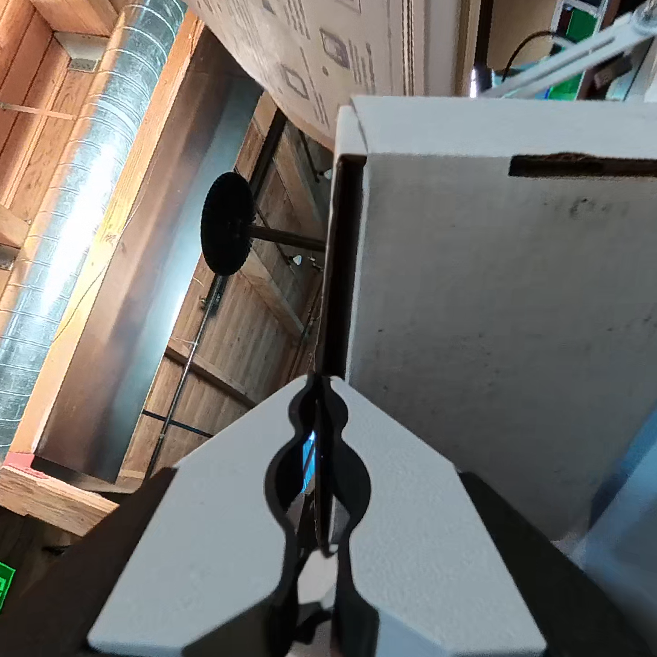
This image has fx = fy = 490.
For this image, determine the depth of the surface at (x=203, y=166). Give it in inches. Depth: 119.8 in.
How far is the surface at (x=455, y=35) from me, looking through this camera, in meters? Estimated at 0.295 m.
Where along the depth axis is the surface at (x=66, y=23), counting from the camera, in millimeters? I'd say 2984 mm.
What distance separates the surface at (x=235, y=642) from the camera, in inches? Depth: 2.4 in.
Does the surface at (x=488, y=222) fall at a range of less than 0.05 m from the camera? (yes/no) no
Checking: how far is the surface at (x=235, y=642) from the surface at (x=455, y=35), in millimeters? About 314 mm apart.
